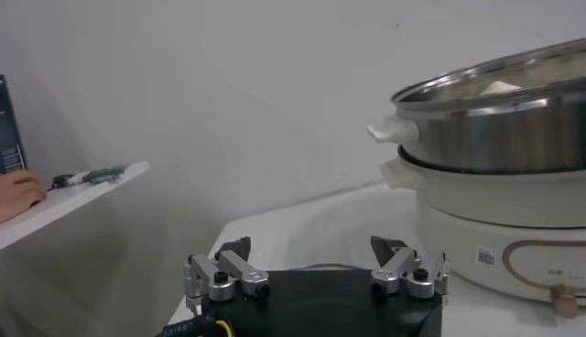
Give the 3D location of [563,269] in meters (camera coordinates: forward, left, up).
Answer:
(0.271, -0.245, -0.087)

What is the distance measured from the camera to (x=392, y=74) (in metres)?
0.645

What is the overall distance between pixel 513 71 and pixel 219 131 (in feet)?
1.893

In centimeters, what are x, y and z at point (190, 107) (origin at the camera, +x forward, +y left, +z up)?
(70.8, 24.0, 15.4)

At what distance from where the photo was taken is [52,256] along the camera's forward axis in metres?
0.886

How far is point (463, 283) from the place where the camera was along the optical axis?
1.140 ft

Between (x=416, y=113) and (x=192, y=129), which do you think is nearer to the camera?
(x=416, y=113)

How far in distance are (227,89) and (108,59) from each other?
284 mm

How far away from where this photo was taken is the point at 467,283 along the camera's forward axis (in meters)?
0.347

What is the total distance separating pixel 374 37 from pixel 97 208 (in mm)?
823

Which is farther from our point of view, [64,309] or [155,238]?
[64,309]

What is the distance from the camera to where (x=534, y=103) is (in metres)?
0.240

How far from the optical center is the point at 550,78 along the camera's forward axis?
16.86 inches

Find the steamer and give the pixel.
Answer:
[513, 119]

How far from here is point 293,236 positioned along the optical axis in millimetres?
597

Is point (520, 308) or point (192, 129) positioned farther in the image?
point (192, 129)

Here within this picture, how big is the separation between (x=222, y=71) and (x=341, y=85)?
0.267m

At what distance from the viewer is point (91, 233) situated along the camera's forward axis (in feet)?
2.785
